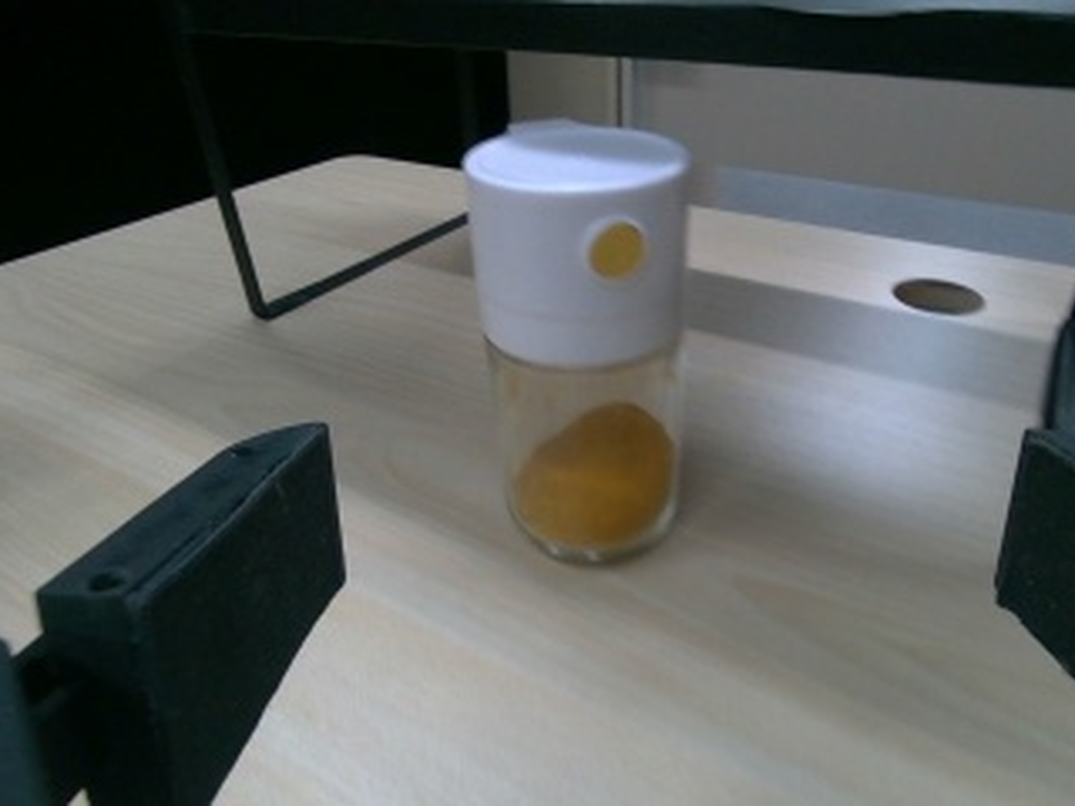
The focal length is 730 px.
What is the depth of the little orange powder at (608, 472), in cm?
24.9
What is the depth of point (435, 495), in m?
0.284
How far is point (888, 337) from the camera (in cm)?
39.2
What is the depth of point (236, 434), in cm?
32.0
